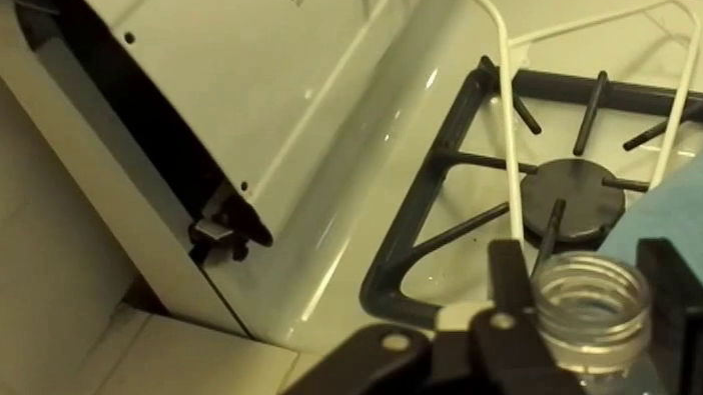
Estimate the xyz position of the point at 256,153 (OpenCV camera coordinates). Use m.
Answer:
(-0.049, -0.023, 0.399)

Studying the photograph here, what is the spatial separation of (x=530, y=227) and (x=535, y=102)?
0.16m

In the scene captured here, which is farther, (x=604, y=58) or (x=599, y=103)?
(x=604, y=58)

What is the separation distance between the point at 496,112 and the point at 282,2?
0.876ft

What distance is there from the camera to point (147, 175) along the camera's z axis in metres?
0.42

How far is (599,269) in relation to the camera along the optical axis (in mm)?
156

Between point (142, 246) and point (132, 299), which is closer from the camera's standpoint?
point (142, 246)

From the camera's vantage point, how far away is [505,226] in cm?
52.8

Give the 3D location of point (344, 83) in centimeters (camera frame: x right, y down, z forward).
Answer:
(-0.3, -7.1, 46.2)

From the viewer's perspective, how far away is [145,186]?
1.363 feet

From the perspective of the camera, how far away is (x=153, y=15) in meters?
0.35

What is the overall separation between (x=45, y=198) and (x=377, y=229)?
0.22 meters

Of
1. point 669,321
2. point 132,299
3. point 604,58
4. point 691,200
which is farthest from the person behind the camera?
point 604,58

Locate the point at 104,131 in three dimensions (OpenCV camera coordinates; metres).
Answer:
(-0.122, -0.033, 0.391)

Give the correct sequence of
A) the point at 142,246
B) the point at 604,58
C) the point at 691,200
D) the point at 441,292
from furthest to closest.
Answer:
the point at 604,58 → the point at 441,292 → the point at 142,246 → the point at 691,200

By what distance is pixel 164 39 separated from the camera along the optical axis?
0.35 m

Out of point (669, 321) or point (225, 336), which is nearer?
point (669, 321)

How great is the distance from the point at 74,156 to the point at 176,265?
9.1cm

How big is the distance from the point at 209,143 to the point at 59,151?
9.8 cm

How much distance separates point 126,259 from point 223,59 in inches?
8.41

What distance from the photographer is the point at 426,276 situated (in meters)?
0.52

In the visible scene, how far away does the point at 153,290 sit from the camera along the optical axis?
0.52 m

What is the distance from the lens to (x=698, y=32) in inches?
24.72
